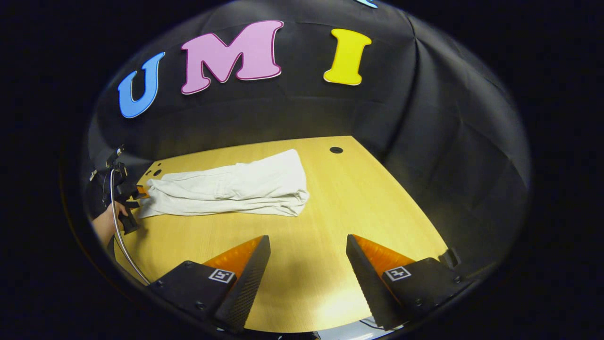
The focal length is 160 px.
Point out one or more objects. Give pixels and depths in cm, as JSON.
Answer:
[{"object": "white trousers", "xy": [231, 189], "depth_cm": 39.8}]

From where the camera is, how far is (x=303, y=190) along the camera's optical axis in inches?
15.70

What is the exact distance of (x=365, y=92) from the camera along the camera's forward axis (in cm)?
51.5

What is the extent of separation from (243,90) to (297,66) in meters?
0.210

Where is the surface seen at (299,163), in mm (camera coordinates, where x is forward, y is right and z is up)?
(471, -10, 36)

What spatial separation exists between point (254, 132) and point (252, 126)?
3.5 cm

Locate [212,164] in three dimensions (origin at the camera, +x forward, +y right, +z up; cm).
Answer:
(53.7, -36.9, 4.2)

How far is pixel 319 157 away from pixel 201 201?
0.453 m

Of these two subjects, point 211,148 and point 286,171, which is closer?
point 286,171

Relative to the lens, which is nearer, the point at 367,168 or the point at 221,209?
the point at 221,209

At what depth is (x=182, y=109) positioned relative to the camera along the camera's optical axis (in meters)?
0.401

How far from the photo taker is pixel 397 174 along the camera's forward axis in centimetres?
72.2

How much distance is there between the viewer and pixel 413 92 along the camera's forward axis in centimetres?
47.8

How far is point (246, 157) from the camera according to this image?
0.568 m

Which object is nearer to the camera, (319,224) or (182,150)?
(319,224)

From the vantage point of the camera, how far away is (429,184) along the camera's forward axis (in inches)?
22.82

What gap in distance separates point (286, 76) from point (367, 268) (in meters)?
0.579

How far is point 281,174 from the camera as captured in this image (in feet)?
1.407
